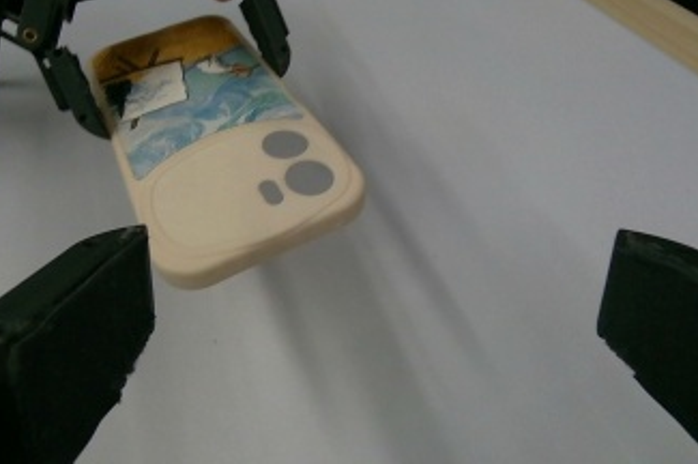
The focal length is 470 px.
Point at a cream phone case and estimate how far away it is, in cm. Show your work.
Location: (243, 179)
Opposite edges: (124, 182), (296, 103)
Apparent size = sqrt((296 - 124)^2 + (182 - 103)^2) = 189 px
Physical size ≈ 7.7 cm
Depth = focal length * physical size / apparent size = 470 * 7.7 / 189 = 19.1 cm
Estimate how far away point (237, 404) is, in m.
0.223
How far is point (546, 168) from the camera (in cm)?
28.5
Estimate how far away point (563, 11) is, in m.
0.378
